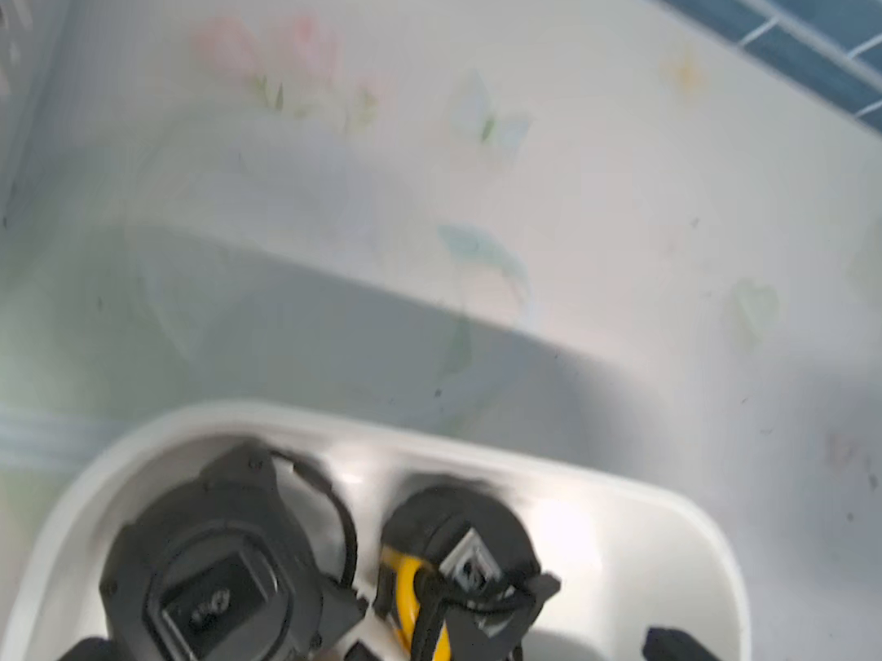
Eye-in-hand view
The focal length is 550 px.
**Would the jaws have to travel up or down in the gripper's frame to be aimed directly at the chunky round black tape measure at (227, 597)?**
down

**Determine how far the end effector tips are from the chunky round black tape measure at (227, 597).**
0.090m

